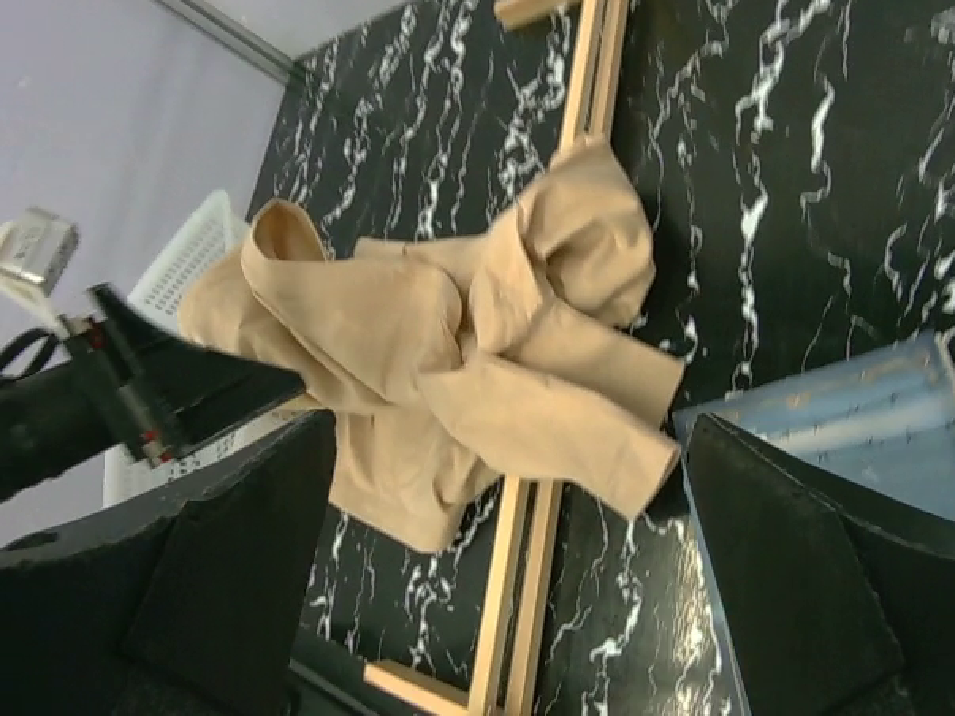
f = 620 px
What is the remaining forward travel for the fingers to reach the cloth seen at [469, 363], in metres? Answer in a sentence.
The axial distance from the jaws to the cloth seen at [469, 363] is 0.172 metres.
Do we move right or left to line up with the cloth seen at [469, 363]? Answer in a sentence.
Compared with the jaws, the cloth seen at [469, 363] is off to the left.
